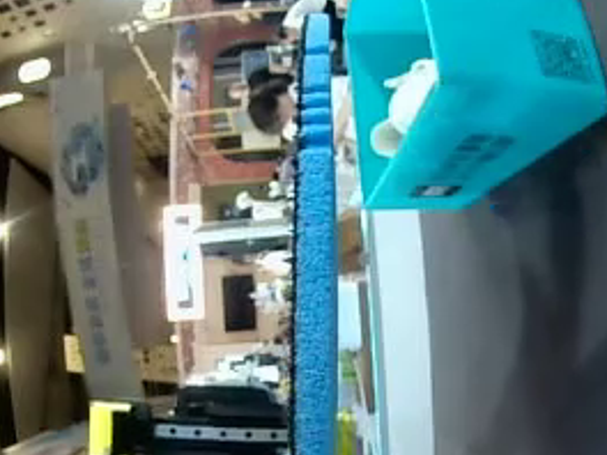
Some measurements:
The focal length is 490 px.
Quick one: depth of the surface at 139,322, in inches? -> approximately 272.8 in
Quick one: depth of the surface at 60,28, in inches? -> approximately 218.1 in
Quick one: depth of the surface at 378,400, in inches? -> approximately 50.5 in
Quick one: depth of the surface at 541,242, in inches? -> approximately 17.2 in
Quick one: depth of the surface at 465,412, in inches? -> approximately 25.4 in
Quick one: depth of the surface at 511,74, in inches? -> approximately 12.0 in
